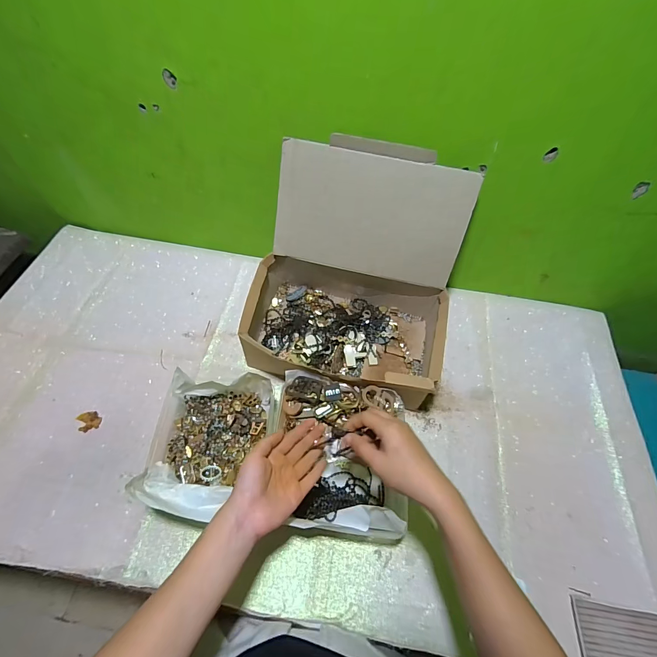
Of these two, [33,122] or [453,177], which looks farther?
[33,122]

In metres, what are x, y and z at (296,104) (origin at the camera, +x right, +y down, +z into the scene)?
(-0.046, -0.325, 0.495)

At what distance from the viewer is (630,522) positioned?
0.50 m

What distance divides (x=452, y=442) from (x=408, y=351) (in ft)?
0.57

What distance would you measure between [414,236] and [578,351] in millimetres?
401

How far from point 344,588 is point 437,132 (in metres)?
0.65

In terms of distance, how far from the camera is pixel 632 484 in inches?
20.71

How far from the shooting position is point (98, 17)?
0.45m

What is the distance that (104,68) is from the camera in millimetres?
495

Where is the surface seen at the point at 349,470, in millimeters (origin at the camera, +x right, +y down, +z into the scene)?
(33, 222, 534)

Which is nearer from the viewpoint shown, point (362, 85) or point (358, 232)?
point (362, 85)

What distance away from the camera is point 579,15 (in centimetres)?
37.3

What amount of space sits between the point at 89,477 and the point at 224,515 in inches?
11.88

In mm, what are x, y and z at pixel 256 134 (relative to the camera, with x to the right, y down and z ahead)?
(-111, -297, 524)

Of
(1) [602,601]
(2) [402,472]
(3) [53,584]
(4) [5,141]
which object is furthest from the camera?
(3) [53,584]

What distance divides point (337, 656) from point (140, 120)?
2.529 feet

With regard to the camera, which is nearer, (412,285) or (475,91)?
(475,91)

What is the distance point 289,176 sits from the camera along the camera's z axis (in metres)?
0.56

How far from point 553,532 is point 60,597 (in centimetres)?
126.5

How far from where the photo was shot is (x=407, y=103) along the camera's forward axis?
1.581 feet

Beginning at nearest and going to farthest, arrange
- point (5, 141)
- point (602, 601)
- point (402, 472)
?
point (402, 472), point (602, 601), point (5, 141)

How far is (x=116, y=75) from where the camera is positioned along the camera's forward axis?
50.0 centimetres

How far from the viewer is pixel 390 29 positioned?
16.84 inches
